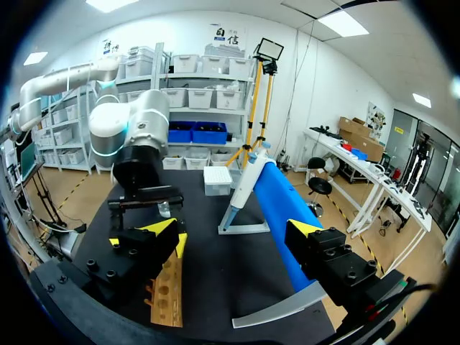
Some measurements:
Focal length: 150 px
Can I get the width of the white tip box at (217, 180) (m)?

0.108

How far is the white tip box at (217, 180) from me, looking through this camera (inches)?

23.0

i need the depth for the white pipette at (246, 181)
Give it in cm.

28.7

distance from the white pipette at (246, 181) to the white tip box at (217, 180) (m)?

0.310

